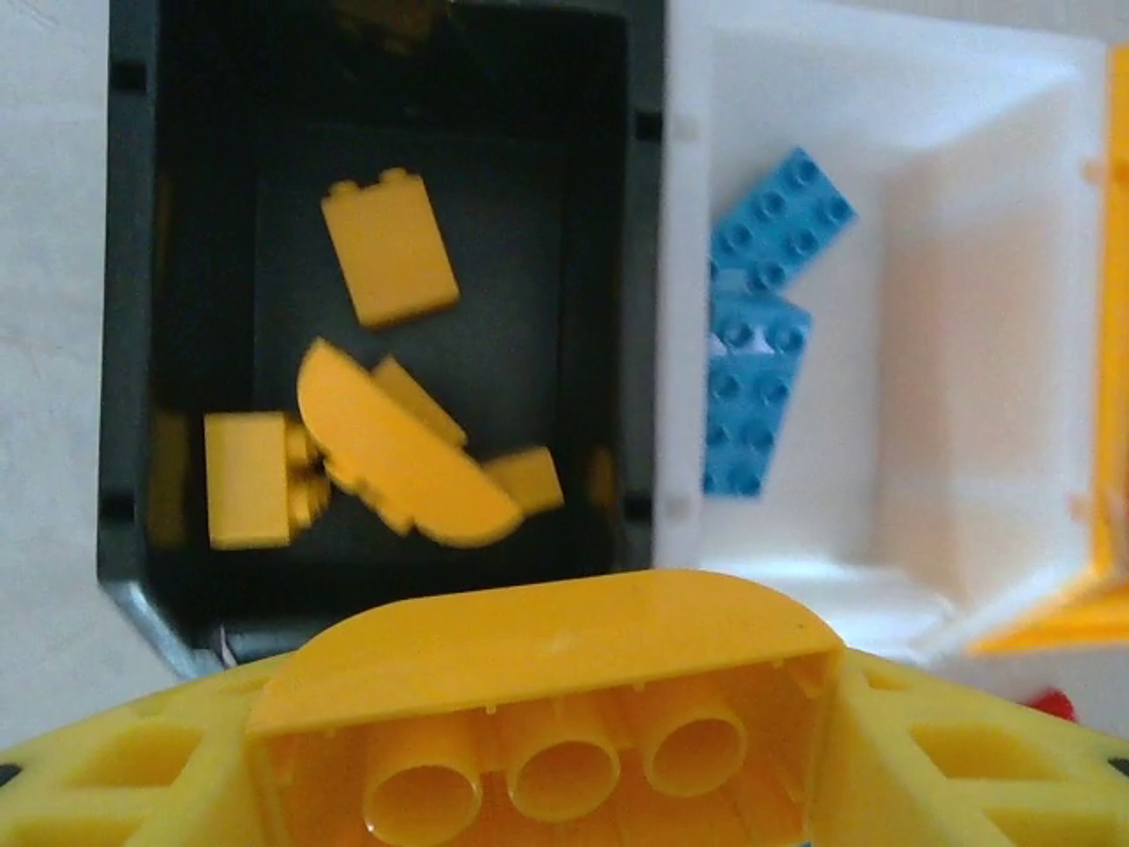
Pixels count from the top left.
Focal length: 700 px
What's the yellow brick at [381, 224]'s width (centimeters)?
Something like 3.1cm.
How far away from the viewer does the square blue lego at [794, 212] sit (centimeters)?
Its depth is about 22.7cm.
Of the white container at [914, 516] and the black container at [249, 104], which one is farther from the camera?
The white container, by depth.
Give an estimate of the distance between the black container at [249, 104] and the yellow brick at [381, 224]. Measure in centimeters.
Around 5.3cm, point to point.
